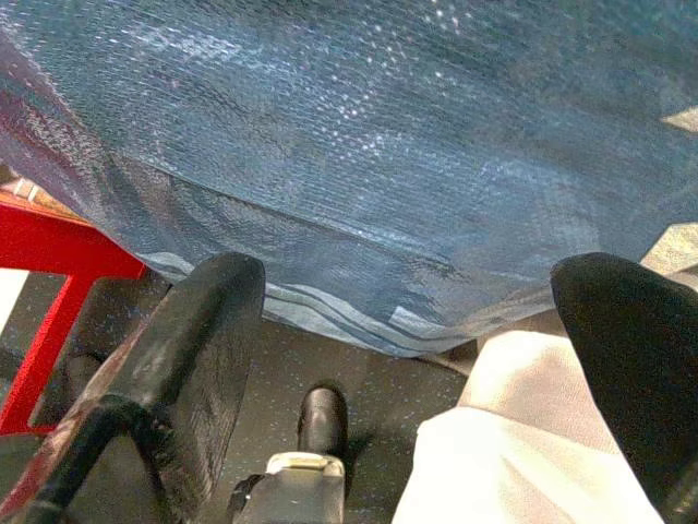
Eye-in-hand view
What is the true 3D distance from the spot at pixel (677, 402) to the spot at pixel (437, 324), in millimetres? Approximately 223 millimetres.
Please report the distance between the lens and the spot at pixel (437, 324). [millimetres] Approximately 286 millimetres.
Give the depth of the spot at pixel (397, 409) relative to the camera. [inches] Approximately 26.1 inches.
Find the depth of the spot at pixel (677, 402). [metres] Approximately 0.064 metres.
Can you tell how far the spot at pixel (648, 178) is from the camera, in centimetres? Approximately 12.6 centimetres.
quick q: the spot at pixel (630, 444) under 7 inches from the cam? Yes.
